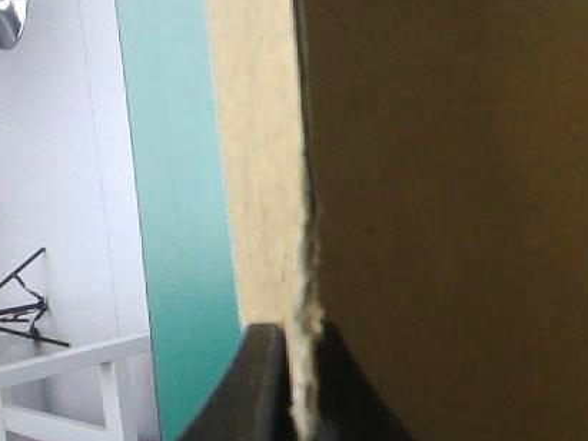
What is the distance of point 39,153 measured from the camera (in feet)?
10.943

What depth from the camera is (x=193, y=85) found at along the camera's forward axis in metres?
0.448

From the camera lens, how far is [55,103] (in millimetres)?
3184

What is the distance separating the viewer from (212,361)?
472 mm

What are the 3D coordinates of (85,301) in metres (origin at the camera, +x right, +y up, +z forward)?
(-0.927, -0.358, 3.166)

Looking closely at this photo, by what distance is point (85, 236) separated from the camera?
10.235ft

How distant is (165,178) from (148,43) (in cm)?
9.3

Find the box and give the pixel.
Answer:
(484,169)

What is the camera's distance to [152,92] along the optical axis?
0.486 metres

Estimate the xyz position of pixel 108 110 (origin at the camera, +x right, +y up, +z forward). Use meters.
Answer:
(-0.758, 0.447, 2.869)

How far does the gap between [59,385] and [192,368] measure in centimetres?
330.3

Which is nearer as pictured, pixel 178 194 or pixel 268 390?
pixel 268 390

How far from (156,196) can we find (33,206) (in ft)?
10.375

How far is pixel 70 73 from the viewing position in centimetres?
305.3

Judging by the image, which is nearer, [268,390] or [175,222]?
[268,390]

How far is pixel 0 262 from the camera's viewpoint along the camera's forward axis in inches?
148.26
